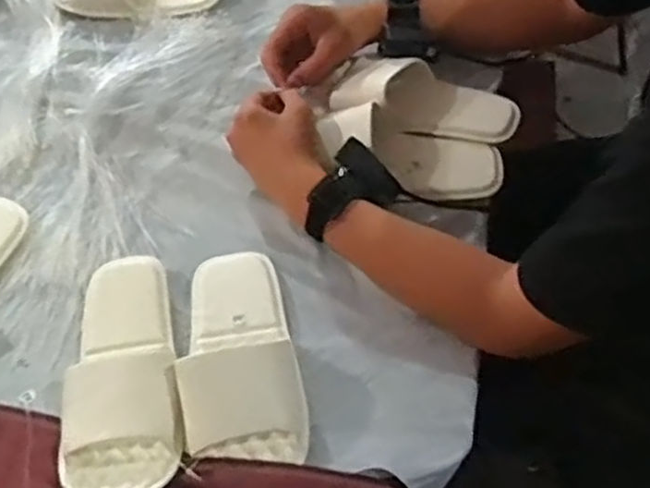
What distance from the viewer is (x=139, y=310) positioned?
675 millimetres

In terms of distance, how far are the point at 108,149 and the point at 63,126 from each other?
0.204 feet

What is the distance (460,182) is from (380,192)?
3.41 inches

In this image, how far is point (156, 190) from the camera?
0.762 meters

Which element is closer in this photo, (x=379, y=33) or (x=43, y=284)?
(x=43, y=284)

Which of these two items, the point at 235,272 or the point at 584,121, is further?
the point at 584,121

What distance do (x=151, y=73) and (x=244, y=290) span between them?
0.323 m

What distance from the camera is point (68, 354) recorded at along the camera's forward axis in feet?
2.203

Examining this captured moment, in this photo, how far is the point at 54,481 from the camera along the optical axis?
1.946ft

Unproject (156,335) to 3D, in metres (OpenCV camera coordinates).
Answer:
(-0.148, 0.080, 0.658)

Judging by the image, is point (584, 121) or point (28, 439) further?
point (584, 121)

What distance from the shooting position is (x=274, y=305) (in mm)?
664

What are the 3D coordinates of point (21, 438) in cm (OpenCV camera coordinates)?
(-25.2, 16.1, 62.9)

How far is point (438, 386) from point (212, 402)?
188mm

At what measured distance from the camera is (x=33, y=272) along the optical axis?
28.23 inches

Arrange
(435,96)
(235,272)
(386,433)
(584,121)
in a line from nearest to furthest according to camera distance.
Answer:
1. (386,433)
2. (235,272)
3. (435,96)
4. (584,121)

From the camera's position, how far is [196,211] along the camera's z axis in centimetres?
74.8

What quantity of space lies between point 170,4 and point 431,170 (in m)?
0.410

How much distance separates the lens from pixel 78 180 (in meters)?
0.768

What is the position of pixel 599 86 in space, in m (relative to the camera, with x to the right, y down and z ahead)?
(0.587, -0.336, 1.530)

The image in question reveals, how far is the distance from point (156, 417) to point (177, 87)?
1.288 feet

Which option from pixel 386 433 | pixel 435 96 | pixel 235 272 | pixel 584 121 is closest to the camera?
pixel 386 433

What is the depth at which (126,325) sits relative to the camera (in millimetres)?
670
